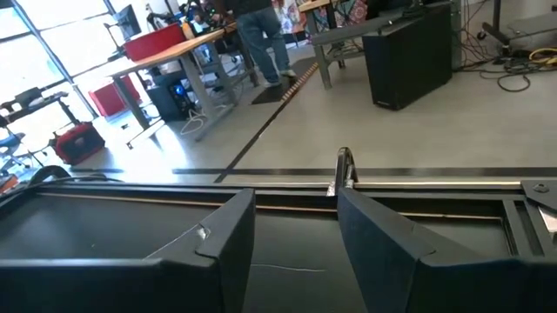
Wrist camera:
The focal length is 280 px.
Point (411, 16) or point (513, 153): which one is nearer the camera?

point (513, 153)

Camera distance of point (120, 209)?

approximately 0.46 metres

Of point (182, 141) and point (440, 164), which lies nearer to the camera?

point (440, 164)

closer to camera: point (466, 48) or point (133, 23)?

point (466, 48)

